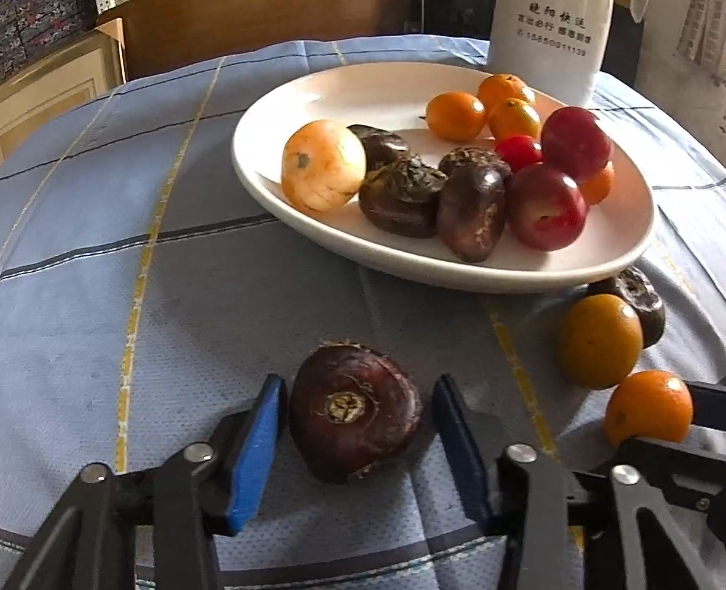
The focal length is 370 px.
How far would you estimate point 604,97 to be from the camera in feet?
1.212

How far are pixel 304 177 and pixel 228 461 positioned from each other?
11.8 centimetres

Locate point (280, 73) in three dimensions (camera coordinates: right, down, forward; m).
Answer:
(-0.092, -0.250, 0.350)

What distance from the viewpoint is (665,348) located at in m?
0.138

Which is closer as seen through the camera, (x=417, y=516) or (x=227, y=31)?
(x=417, y=516)

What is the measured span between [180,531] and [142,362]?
0.334ft

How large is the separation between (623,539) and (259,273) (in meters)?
0.164

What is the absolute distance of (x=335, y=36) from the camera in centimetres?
86.9

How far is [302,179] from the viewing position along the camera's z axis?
15.2cm

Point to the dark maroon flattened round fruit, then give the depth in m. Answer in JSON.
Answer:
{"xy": [355, 419], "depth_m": 0.101}

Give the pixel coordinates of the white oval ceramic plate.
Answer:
(601, 259)

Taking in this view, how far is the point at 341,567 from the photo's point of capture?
9.0cm

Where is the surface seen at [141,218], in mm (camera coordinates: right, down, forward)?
(-134, -47, 189)

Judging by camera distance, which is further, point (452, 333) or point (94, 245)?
point (94, 245)

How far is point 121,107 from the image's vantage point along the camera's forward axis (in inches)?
12.78

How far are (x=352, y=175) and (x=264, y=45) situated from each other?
0.985 m

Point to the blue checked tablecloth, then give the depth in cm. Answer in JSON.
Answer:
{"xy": [67, 289], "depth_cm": 15.4}

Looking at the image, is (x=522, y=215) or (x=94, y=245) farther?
(x=94, y=245)

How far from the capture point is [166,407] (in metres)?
0.121

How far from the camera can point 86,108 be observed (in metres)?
0.340
